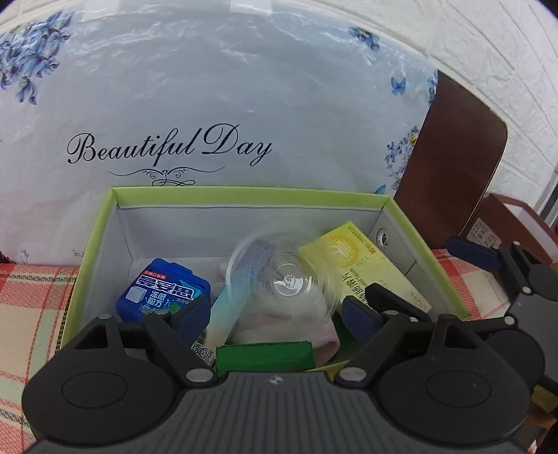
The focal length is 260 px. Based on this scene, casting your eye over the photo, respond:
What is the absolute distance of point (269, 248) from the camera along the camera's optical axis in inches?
9.30

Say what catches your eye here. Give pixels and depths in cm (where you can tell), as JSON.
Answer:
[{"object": "pale blue tube", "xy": [237, 290]}, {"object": "green carton", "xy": [264, 356], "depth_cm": 14.1}, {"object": "blurred clear plastic cup", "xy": [282, 275]}, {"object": "blue mint tin", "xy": [160, 290], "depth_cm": 16.9}, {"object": "green-rimmed cardboard box", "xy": [243, 191], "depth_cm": 22.1}, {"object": "yellow medicine carton", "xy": [355, 258], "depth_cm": 22.7}]

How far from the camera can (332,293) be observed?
20.7 cm

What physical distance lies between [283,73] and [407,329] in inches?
7.07

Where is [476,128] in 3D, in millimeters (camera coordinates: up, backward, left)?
(137, -234, -256)

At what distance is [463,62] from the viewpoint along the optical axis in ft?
0.626

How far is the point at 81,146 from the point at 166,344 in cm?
17.9

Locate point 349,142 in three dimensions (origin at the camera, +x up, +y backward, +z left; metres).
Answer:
(0.085, -0.217, -0.067)

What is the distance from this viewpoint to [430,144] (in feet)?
0.781

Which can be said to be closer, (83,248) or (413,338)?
(413,338)

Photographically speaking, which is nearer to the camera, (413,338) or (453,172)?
(413,338)

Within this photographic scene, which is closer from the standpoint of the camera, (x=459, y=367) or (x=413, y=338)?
(x=459, y=367)

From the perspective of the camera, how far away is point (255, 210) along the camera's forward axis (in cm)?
23.6

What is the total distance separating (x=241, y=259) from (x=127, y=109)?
154mm

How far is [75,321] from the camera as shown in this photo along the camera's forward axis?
0.351 feet

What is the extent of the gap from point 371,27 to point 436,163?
17.3 cm

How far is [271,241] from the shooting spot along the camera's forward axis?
24.3 centimetres

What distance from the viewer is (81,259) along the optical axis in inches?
9.04
